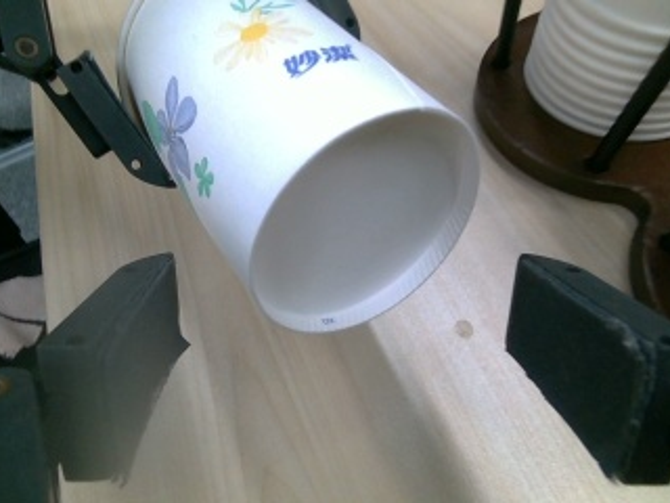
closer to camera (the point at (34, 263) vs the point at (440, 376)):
point at (440, 376)
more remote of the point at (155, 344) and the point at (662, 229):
point at (662, 229)
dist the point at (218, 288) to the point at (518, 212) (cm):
12.2
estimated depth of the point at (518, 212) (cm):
18.3
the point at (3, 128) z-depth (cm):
119.2
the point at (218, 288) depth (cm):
18.1
